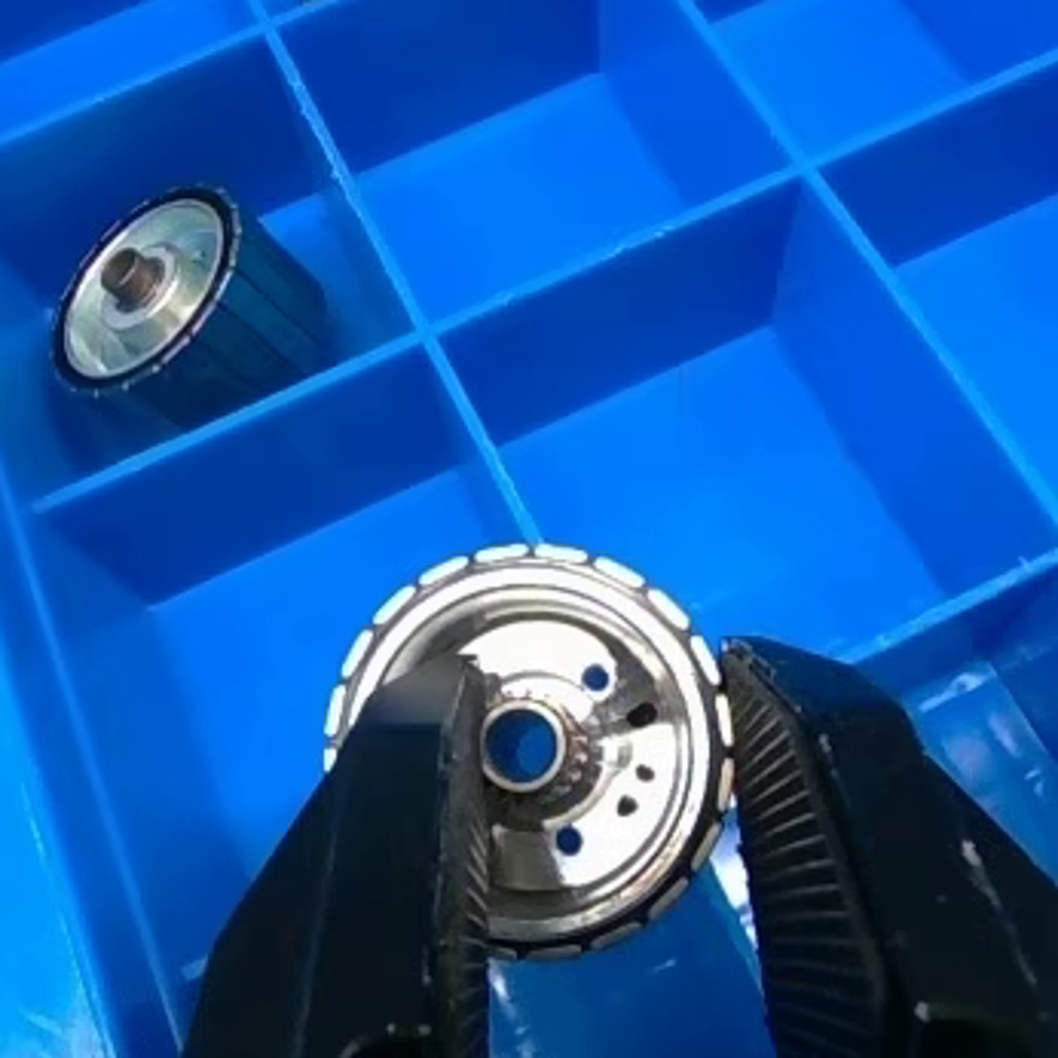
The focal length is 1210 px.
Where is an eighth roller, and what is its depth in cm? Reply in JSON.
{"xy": [542, 744], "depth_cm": 10.7}
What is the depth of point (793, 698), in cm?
8.6
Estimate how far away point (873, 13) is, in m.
0.21
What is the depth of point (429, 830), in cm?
7.4
